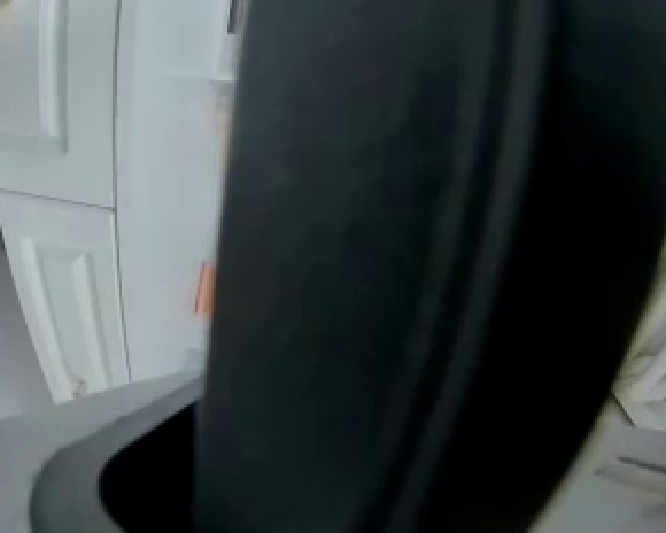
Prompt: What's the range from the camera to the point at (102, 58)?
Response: 20.2 cm.

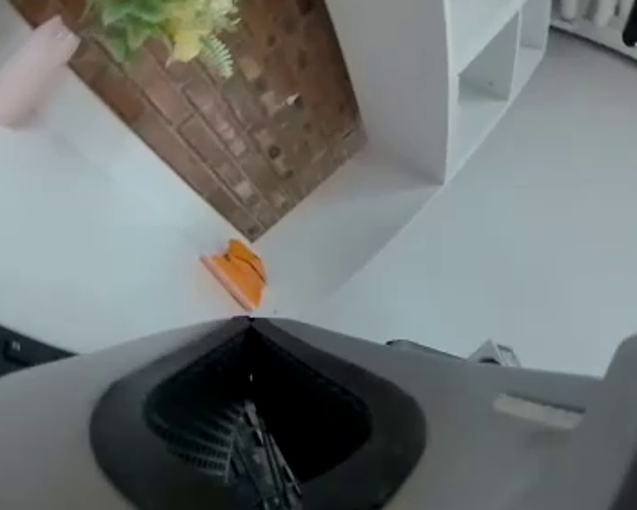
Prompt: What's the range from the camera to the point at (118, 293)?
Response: 24.4 cm.

